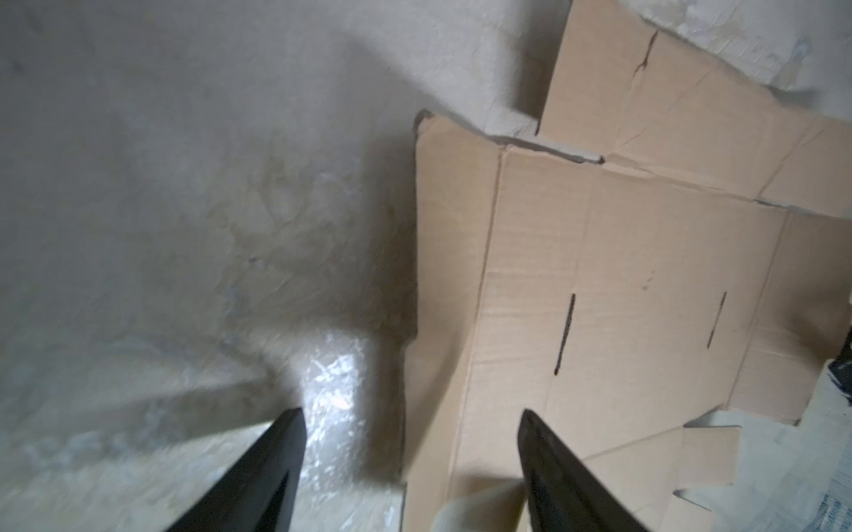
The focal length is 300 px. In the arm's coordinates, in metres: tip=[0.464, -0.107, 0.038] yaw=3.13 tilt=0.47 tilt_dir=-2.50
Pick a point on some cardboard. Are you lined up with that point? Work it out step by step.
Cardboard: at (646, 102)
Where the gripper would land: (384, 388)
Offset right in the image ~ 0.114 m
Offset up in the image ~ 0.104 m
Image right, in the arm's axes = (cos(yaw), sin(yaw)) = (cos(3.13), sin(3.13)) = (-1.000, 0.012)
Image up, in the arm's axes = (-sin(yaw), cos(yaw)) = (-0.012, -1.000)
Move = offset right * image right + offset up * image up = 0.114 * (-1.000, 0.012) + 0.104 * (-0.012, -1.000) = (-0.115, -0.103) m
Goal = tip + move = (0.464, -0.107) + (-0.115, -0.103) = (0.349, -0.210) m
Distance to move = sqrt((-0.115)**2 + (-0.103)**2) = 0.154 m
Lined up (within 0.02 m)? 0.154 >= 0.02, so no
